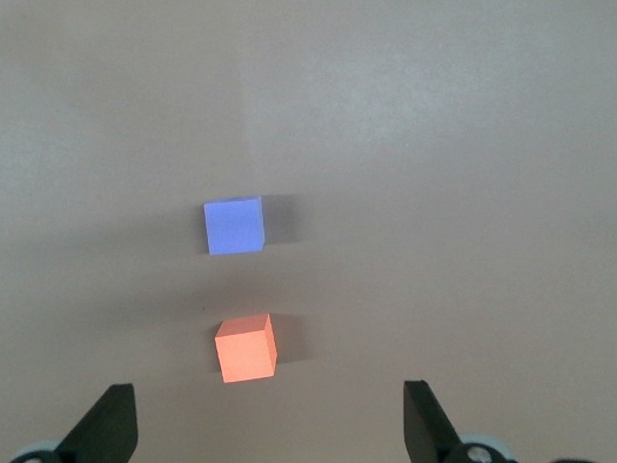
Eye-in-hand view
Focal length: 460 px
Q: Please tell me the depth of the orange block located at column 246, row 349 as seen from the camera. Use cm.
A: About 54.7 cm
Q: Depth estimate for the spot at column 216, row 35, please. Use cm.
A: About 53.7 cm
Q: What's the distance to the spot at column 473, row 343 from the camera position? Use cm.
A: About 60.8 cm
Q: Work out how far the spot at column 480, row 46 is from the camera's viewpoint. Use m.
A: About 0.539 m
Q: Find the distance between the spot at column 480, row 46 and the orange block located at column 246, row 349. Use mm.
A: About 458 mm
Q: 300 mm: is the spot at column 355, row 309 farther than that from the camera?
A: Yep
